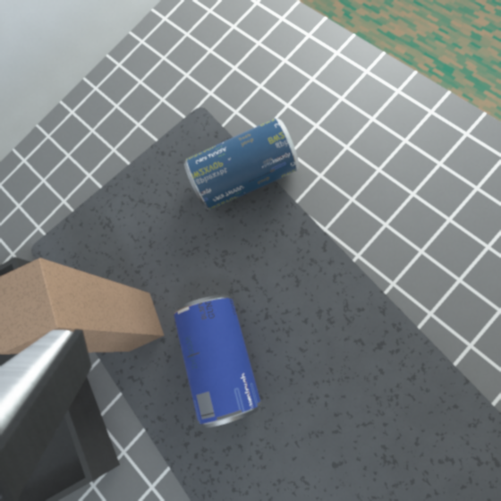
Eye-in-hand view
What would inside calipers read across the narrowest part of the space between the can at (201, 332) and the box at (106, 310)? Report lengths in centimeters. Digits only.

3.0

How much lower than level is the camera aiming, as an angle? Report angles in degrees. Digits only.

73

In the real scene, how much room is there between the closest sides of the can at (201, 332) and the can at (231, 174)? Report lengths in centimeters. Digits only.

10.6

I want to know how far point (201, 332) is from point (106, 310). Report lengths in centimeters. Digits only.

9.3

